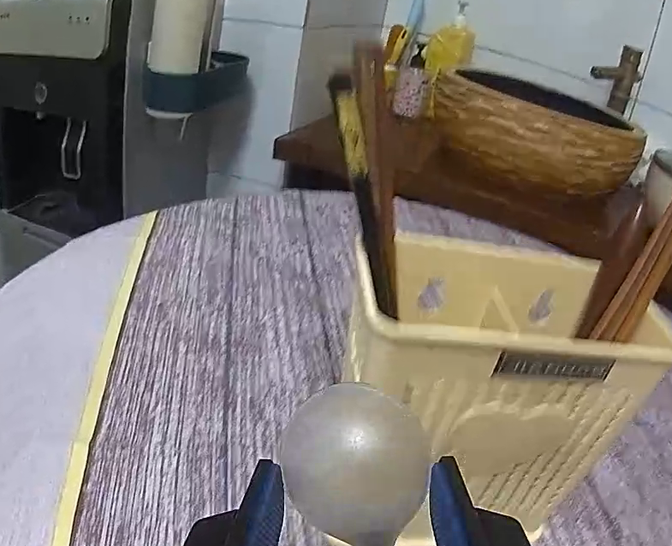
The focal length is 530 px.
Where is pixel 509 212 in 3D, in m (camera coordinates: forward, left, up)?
(0.729, -0.249, 0.091)

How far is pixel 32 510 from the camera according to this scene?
0.772 feet

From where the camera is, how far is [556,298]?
0.25 m

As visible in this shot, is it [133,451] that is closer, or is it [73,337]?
[133,451]

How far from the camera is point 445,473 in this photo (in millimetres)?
107

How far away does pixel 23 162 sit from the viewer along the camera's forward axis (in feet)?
2.68

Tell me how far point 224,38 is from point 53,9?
32.1 centimetres

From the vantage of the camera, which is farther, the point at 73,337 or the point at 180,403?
the point at 73,337

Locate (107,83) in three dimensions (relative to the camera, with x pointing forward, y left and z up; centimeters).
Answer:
(64.9, 31.5, 27.0)

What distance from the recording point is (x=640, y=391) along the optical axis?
19.7 centimetres

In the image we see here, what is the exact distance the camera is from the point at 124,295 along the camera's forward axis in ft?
1.35

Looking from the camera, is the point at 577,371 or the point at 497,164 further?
the point at 497,164

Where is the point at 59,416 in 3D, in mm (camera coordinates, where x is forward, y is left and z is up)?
(296, 180, -87)

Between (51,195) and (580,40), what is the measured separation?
1.11 metres

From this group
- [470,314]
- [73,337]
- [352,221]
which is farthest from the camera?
[352,221]

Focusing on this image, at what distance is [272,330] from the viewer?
1.318 ft

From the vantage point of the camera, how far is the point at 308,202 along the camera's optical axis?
2.011 feet

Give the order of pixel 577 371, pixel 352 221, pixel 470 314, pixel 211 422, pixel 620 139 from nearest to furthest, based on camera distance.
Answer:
pixel 577 371 → pixel 470 314 → pixel 211 422 → pixel 352 221 → pixel 620 139

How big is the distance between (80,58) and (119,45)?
0.207 ft

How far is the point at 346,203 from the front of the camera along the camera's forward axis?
2.062ft

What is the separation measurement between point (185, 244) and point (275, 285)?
0.346ft

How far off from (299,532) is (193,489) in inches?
2.56

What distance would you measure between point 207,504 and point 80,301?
0.22m
